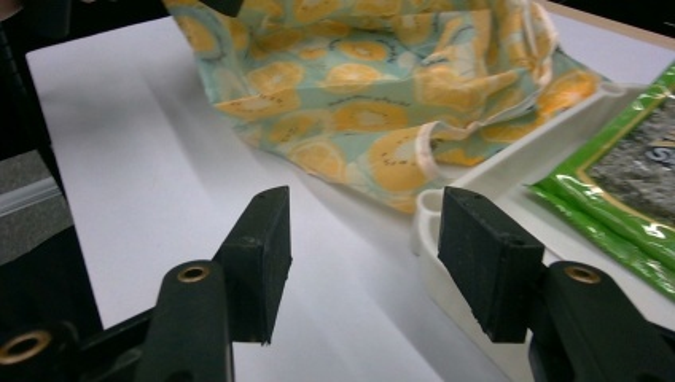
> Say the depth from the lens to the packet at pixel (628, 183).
18.3 centimetres
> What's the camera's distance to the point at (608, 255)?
17.8 centimetres
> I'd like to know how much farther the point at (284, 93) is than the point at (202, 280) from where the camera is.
13.3 centimetres
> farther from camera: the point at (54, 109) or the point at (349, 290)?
the point at (54, 109)
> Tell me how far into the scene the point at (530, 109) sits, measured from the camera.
23.0 centimetres
